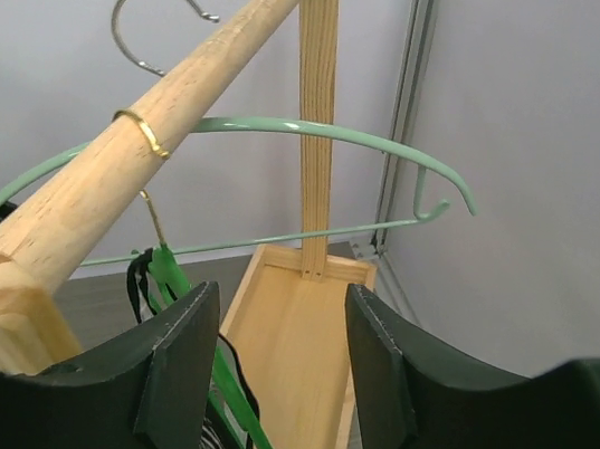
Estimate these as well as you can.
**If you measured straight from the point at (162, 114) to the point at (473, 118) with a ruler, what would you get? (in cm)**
Estimated: 52.1 cm.

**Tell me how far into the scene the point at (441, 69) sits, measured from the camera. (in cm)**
That's 67.8 cm.

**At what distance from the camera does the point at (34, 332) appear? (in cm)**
Somewhere near 11.9 cm.

